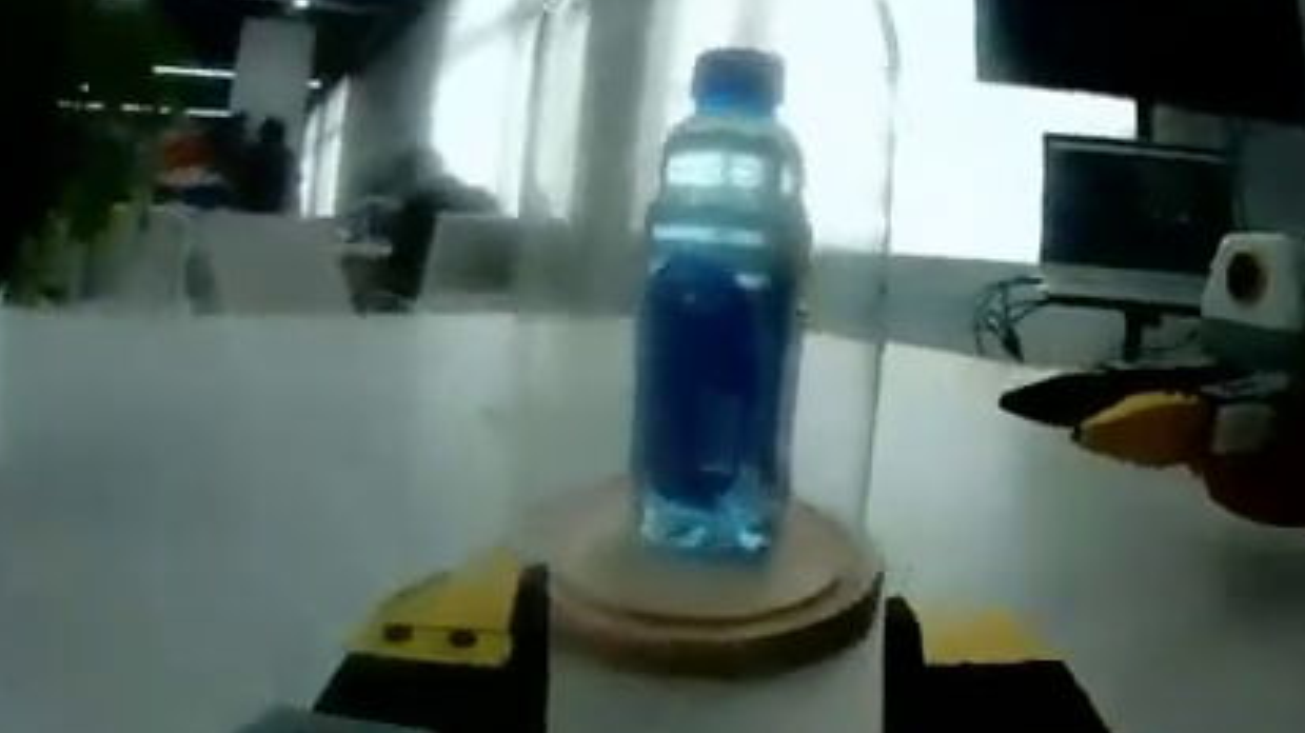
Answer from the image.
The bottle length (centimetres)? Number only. 20.8
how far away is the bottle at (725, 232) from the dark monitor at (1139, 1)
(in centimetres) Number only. 108.1
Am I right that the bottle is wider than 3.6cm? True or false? true
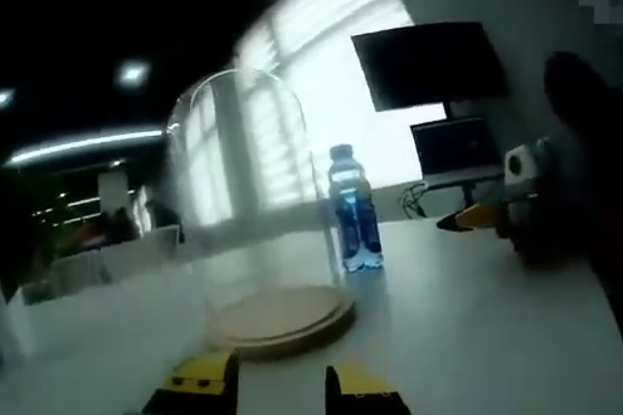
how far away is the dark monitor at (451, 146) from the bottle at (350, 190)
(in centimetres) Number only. 86.8
